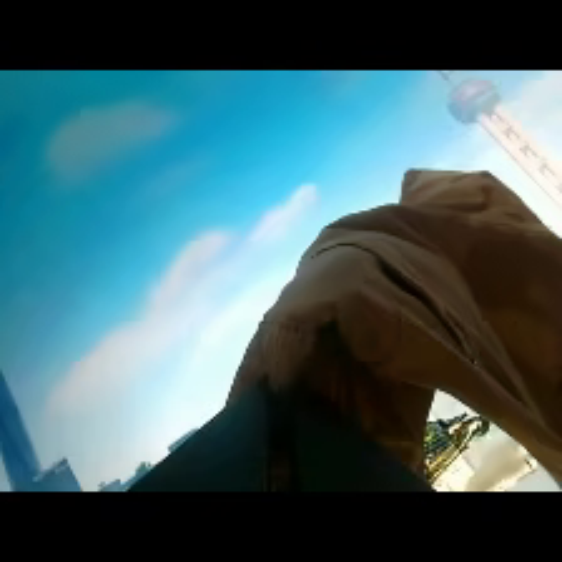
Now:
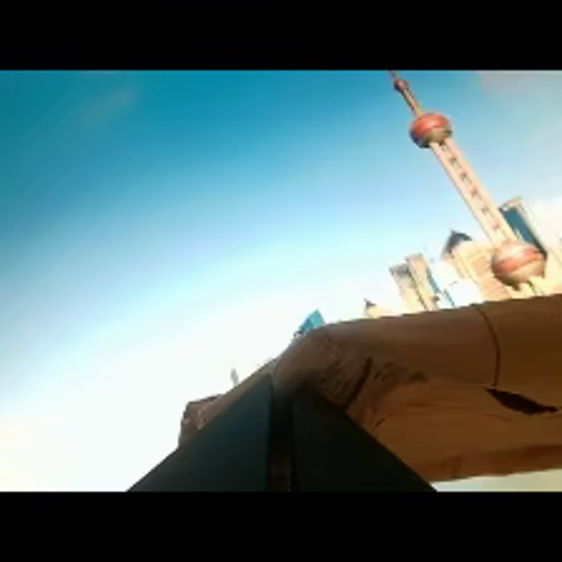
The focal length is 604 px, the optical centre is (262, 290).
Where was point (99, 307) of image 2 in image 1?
[144, 400]
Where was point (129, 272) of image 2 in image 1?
[167, 355]
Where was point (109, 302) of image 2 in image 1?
[153, 392]
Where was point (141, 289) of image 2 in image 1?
[184, 373]
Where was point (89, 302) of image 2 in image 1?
[133, 396]
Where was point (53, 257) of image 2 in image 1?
[89, 351]
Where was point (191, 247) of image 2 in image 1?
[227, 314]
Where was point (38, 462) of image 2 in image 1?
out of view
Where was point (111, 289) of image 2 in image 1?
[153, 378]
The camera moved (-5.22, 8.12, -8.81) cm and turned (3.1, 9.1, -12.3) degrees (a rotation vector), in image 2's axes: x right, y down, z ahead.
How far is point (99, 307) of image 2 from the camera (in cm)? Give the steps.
In image 1: (144, 400)
Lens distortion: small
Corrected for the turn = (144, 400) rotated by (-3.1, -9.1, 12.3) degrees = (13, 400)
Shift in y = 400 - 307 = 93 px
Pixels from centre = 400 - 290 = 110 px
Depth = (focal length * move down - pixels from centre * move ahead) / shift = (604 * 8.12 - 110 * (-8.81)) / 93 = (4904.48 - (-969.1)) / 93 = 5873.58 / 93 = 63.2 cm
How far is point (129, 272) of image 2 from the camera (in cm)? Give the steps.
In image 1: (167, 355)
Lens distortion: small
Corrected for the turn = (167, 355) rotated by (-3.1, -9.1, 12.3) degrees = (49, 358)
Shift in y = 358 - 272 = 86 px
Pixels from centre = 358 - 290 = 68 px
Depth = (focal length * move down - pixels from centre * move ahead) / shift = (604 * 8.12 - 68 * (-8.81)) / 86 = (4904.48 - (-599.08)) / 86 = 5503.56 / 86 = 64.0 cm
